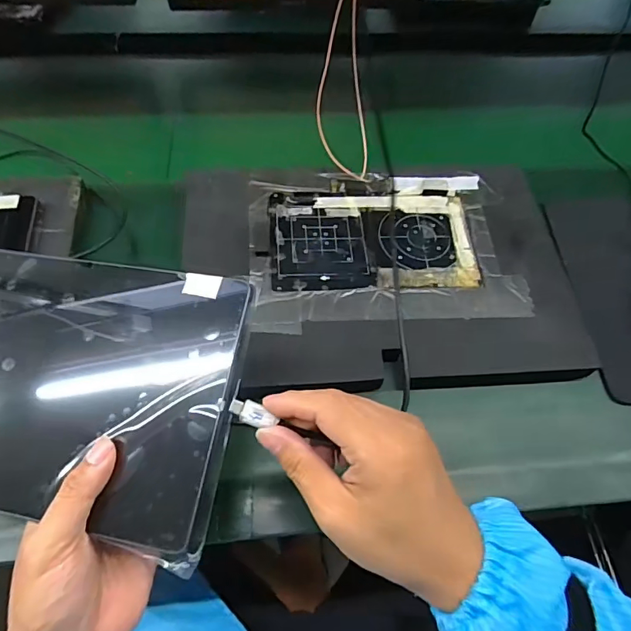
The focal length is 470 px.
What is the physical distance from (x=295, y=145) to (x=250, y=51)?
0.180m

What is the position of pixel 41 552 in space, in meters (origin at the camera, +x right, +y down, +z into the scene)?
(-0.146, 0.126, 0.250)

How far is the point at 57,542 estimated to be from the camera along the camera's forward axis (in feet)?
0.827

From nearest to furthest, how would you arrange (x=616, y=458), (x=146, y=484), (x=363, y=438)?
(x=363, y=438) < (x=146, y=484) < (x=616, y=458)

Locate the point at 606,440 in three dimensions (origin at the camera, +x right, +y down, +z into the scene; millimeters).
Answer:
(266, 114, 426)

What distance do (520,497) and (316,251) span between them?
291mm

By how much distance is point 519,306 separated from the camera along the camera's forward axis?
453mm

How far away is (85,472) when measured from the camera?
0.265 meters

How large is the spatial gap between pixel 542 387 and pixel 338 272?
224mm

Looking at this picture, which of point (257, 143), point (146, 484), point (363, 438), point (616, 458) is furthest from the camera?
point (257, 143)

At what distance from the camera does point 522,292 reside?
462 millimetres

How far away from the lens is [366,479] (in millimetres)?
246

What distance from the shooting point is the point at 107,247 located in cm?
47.4

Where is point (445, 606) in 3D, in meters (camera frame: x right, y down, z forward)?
(0.072, 0.160, 0.257)

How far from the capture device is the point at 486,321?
445mm

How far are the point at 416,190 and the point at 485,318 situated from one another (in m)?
0.168

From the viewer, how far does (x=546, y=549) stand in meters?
0.272

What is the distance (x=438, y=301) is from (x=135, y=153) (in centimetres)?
52.7

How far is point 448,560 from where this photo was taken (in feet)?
0.831

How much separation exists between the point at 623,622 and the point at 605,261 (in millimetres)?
369

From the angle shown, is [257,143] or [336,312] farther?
[257,143]

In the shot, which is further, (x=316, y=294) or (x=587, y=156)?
(x=587, y=156)

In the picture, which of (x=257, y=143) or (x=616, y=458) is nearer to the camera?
(x=616, y=458)
